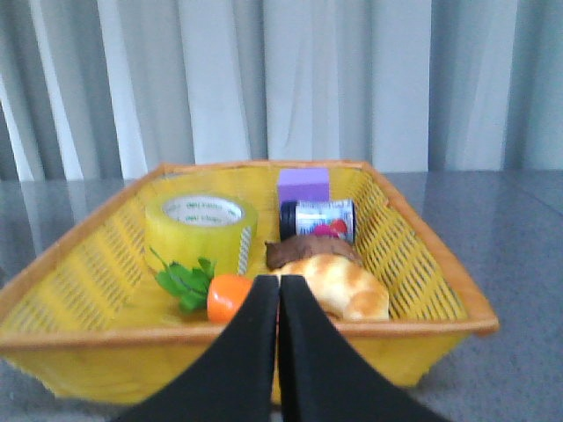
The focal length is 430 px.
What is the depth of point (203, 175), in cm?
56.1
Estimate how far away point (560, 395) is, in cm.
26.9
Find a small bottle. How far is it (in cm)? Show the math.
Location: (331, 219)
Edge pixels: (280, 221), (354, 221)
Span in the image = 354 − 280 = 74 px
Actual span ≈ 7.8 cm
Distance = focal length × actual span ÷ span in the image = 430 × 7.8 ÷ 74 = 45.3 cm
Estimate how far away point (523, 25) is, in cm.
65.8
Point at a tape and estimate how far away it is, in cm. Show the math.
Location: (188, 226)
Edge pixels: (145, 230), (253, 236)
Span in the image = √((253 − 145)² + (236 − 230)²) = 108 px
Actual span ≈ 9.9 cm
Distance = focal length × actual span ÷ span in the image = 430 × 9.9 ÷ 108 = 39.4 cm
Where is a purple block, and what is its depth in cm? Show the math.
Location: (297, 184)
Edge pixels: (277, 186), (328, 183)
Span in the image = √((328 − 277)² + (186 − 183)²) = 51 px
Actual span ≈ 5.7 cm
Distance = focal length × actual span ÷ span in the image = 430 × 5.7 ÷ 51 = 48.1 cm
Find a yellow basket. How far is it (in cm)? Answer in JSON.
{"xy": [124, 349], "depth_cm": 21.3}
